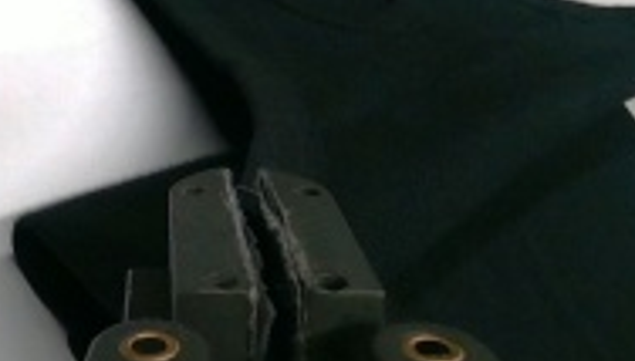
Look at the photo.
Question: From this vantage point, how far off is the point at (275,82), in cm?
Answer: The camera is 22.8 cm from the point at (275,82).

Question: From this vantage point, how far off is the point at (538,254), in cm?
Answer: The camera is 28.7 cm from the point at (538,254).

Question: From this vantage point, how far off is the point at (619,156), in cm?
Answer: The camera is 39.2 cm from the point at (619,156).

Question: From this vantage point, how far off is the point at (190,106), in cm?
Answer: The camera is 20.6 cm from the point at (190,106).

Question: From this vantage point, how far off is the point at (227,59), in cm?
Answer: The camera is 22.0 cm from the point at (227,59).

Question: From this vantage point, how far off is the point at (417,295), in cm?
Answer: The camera is 23.3 cm from the point at (417,295).

